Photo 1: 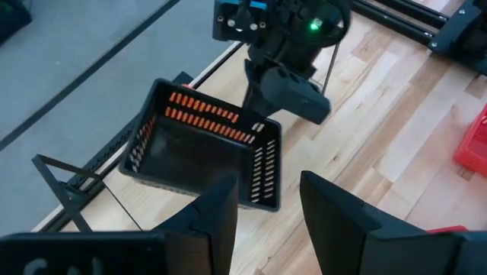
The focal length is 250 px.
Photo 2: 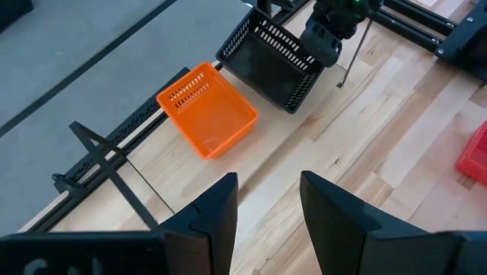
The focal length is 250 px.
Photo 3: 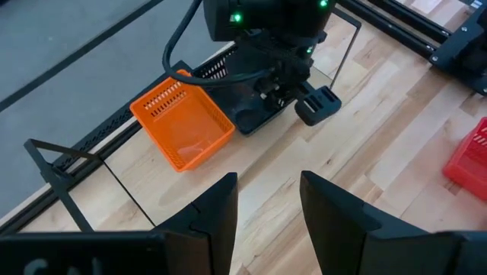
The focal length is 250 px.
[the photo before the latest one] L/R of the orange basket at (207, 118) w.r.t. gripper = left
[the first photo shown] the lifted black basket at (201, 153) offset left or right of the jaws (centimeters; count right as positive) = -6.4
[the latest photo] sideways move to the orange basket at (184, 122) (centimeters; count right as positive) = -13.1
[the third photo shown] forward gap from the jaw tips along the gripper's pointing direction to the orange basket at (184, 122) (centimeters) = 36.0
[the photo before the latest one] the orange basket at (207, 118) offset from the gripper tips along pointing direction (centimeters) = 36.7
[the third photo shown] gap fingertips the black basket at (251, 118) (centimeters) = 37.5
